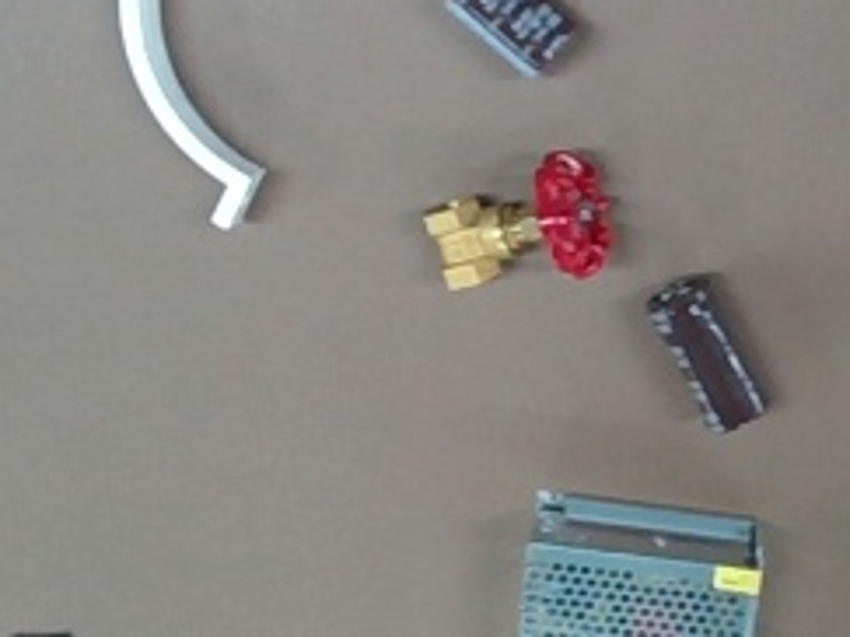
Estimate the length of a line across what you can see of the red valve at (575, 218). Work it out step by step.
Actual size ≈ 4.8 cm
Edge pixels: (575, 155), (575, 274)
Apparent size = 274 − 155 = 119 px
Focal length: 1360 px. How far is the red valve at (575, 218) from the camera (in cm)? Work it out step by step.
Depth = focal length × actual size ÷ apparent size = 1360 × 4.8 ÷ 119 = 54.9 cm
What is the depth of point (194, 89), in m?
0.58
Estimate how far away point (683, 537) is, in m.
0.59
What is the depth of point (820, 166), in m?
0.57
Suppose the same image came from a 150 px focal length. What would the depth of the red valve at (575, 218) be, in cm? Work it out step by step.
Depth = focal length × actual size ÷ apparent size = 150 × 4.8 ÷ 119 = 6.1 cm
